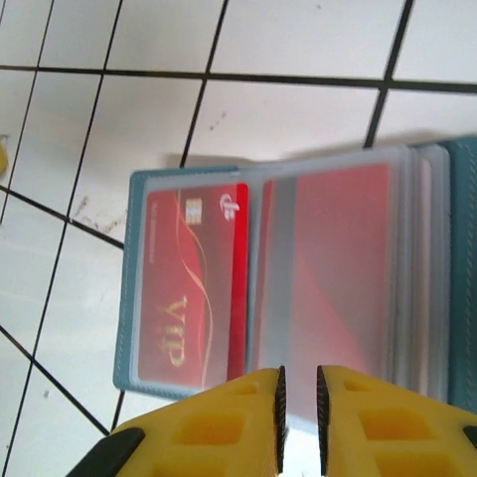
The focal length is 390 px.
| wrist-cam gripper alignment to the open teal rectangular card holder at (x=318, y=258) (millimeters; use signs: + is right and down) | (7, -7) |
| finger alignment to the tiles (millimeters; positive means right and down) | (2, -75) |
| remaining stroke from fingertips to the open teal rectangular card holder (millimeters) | 51 |
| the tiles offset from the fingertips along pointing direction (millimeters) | 122 |
